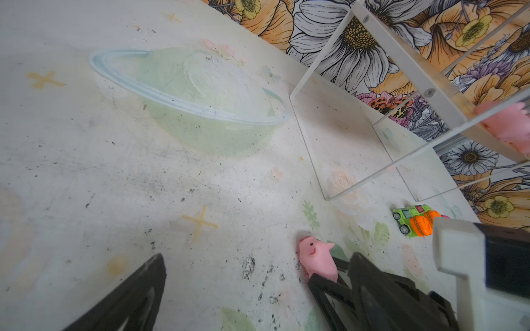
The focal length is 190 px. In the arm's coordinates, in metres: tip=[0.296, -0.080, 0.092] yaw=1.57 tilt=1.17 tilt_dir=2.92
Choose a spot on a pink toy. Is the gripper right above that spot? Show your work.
Pink toy: pixel (315, 258)
Going straight down, the gripper lands at: (210, 284)
Gap right in the image ≈ 0.094 m
Gap up in the image ≈ 0.021 m
Image right, in the arm's axes = (cos(yaw), sin(yaw)) = (cos(1.57), sin(1.57)) = (0.001, 1.000)
Image up, in the arm's axes = (-sin(yaw), cos(yaw)) = (-1.000, 0.001)
Move = gap right × image right + gap up × image up = 0.094 × (0.001, 1.000) + 0.021 × (-1.000, 0.001) = (-0.021, 0.094) m
Target = tip + move = (0.296, -0.080) + (-0.021, 0.094) = (0.275, 0.014) m
Length of the move = √((-0.021)² + 0.094²) = 0.096 m
Lined up (within 0.02 m)? 0.096 ≥ 0.02, so no
